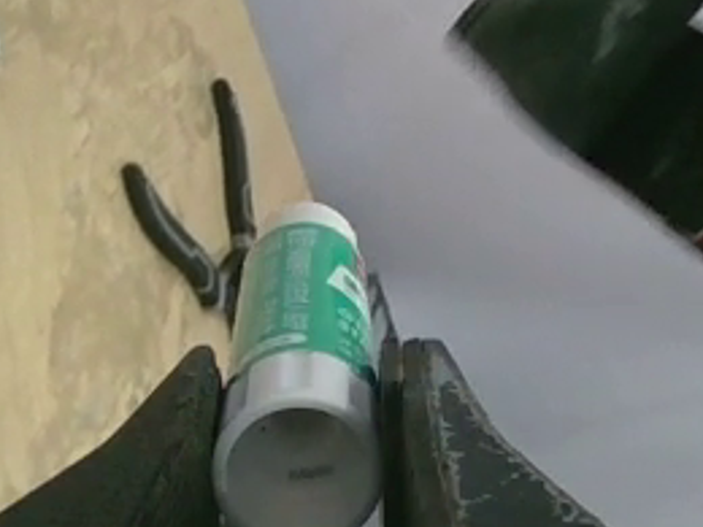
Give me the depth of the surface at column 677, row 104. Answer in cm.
30.0 centimetres
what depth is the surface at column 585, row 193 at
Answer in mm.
803 millimetres
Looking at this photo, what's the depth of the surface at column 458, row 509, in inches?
3.6 inches
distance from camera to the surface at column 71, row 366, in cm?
53.0 centimetres
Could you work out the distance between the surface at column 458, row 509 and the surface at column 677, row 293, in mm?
769 millimetres
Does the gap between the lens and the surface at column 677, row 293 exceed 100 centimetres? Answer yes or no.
No
